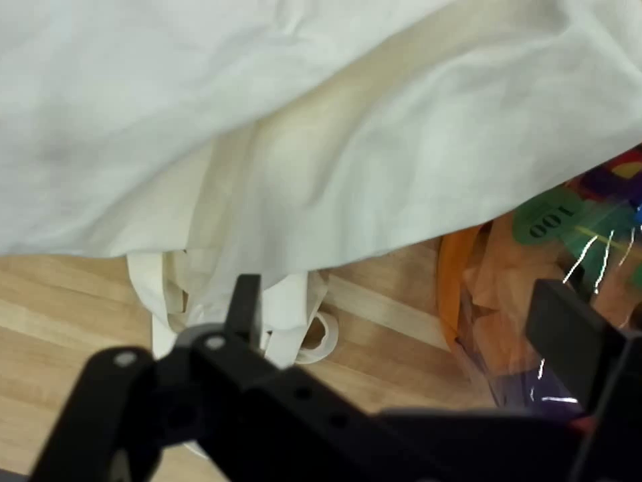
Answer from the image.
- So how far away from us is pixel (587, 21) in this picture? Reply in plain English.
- The range from the camera to pixel (587, 21) is 18.8 centimetres.
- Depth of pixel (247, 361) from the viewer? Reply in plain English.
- Along the camera's viewing axis, pixel (247, 361) is 10.7 centimetres out.
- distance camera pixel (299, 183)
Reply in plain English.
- The range from the camera to pixel (299, 183) is 20.5 centimetres.
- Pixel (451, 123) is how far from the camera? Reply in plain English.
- The estimated depth of pixel (451, 123) from the camera is 19.9 centimetres.
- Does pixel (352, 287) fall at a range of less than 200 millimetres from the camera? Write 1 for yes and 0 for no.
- 0
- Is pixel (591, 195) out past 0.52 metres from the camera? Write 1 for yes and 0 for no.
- 0
